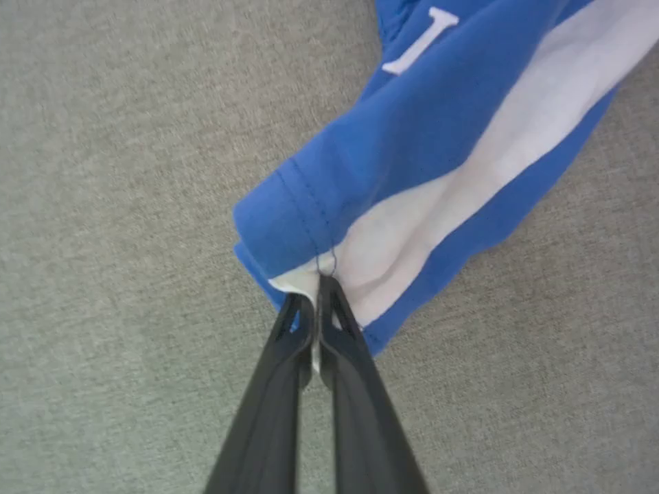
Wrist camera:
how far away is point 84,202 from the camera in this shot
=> 13.0 centimeters.
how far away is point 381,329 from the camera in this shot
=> 10.8 centimeters.
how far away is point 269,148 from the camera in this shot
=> 12.5 centimeters.
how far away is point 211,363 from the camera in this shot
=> 12.4 centimeters.
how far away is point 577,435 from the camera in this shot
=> 12.3 centimeters.
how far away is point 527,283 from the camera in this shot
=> 12.1 centimeters.
